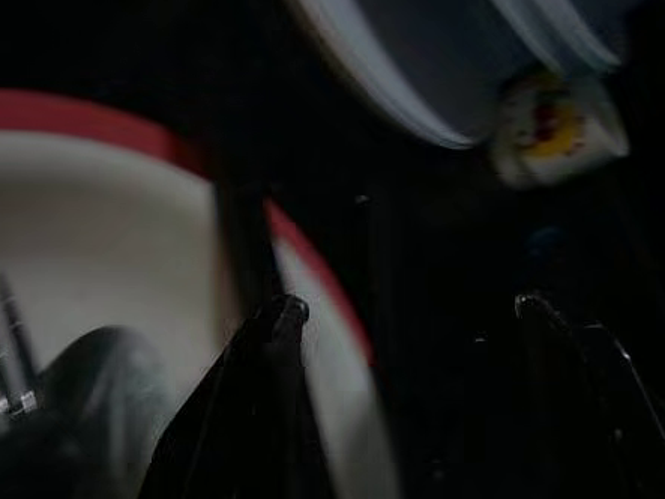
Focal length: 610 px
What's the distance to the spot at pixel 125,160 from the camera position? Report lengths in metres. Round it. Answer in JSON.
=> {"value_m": 0.14}
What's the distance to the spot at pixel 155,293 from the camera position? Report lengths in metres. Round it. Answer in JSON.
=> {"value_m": 0.15}
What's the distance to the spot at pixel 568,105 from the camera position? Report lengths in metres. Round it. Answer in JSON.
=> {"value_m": 0.36}
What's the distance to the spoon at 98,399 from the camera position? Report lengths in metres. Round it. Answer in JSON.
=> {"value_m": 0.13}
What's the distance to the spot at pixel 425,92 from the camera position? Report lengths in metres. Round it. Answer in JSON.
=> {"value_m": 0.34}
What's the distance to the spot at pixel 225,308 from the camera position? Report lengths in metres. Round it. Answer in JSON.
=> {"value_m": 0.16}
